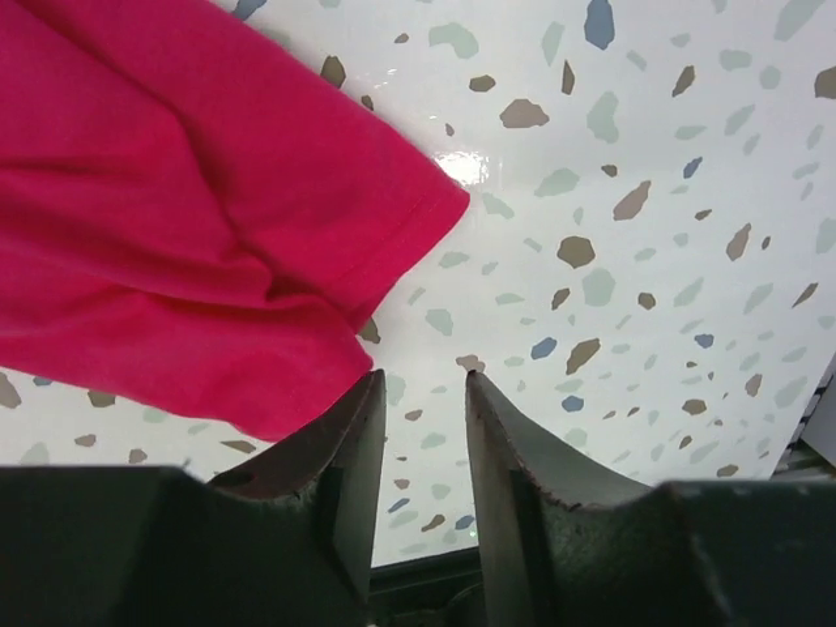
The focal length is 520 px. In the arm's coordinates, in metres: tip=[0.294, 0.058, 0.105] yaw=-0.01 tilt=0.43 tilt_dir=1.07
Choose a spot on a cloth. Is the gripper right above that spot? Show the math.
Cloth: at (213, 216)
Where the gripper would land: (383, 268)
Gap right in the picture ≈ -0.065 m
Gap up in the picture ≈ 0.028 m
Picture right, in the arm's axes = (cos(yaw), sin(yaw)) = (cos(-0.01), sin(-0.01)) = (1.000, -0.010)
Picture up, in the arm's axes = (-sin(yaw), cos(yaw)) = (0.010, 1.000)
Move = gap right × picture right + gap up × picture up = -0.065 × (1.000, -0.010) + 0.028 × (0.010, 1.000) = (-0.065, 0.029) m
Target = tip + move = (0.294, 0.058) + (-0.065, 0.029) = (0.229, 0.087) m
Distance to move = √((-0.065)² + 0.029²) = 0.071 m
Lined up (within 0.02 m)? 0.071 ≥ 0.02, so no
